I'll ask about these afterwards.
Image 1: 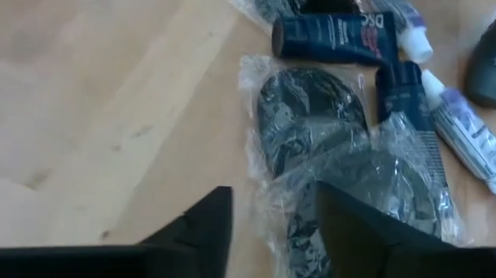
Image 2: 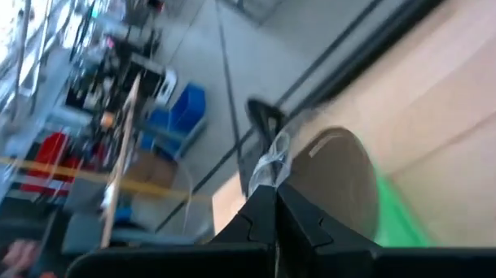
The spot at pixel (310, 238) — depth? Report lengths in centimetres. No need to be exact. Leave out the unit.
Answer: 6
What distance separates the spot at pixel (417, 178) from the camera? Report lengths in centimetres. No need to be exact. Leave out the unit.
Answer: 21
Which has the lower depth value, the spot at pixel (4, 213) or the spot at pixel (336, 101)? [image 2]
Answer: spot at pixel (336, 101)
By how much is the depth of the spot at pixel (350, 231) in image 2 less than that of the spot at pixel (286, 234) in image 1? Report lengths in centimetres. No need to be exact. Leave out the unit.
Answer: 8
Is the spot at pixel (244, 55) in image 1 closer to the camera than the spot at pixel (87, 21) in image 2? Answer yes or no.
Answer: yes
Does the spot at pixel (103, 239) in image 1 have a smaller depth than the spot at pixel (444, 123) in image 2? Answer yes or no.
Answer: yes
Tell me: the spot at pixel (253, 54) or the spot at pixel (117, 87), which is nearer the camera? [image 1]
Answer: spot at pixel (117, 87)
